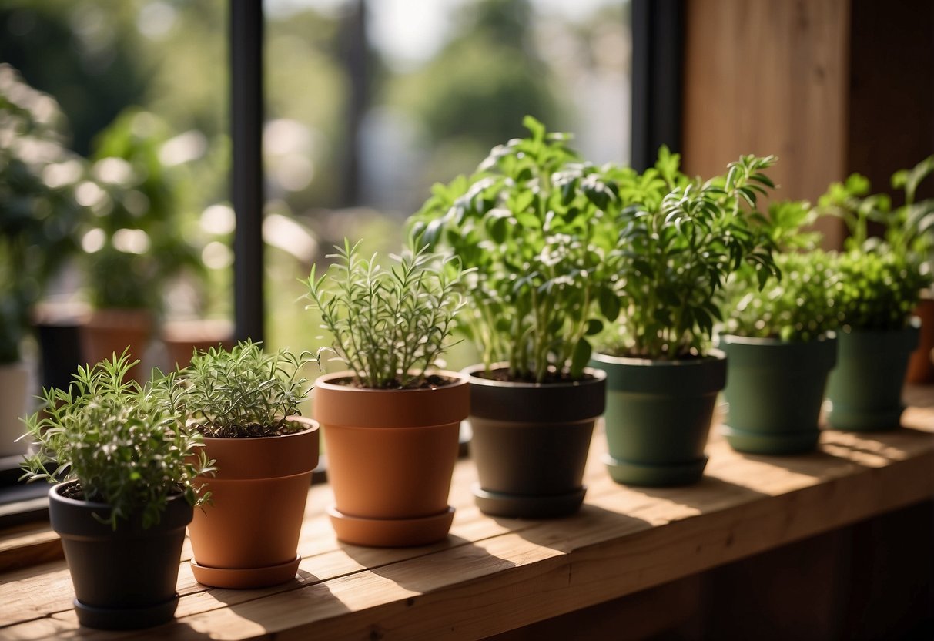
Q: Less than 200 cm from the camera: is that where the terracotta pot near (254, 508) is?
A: Yes
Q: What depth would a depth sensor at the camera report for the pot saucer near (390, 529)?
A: Approximately 124 cm
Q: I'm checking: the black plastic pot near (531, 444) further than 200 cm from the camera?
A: No
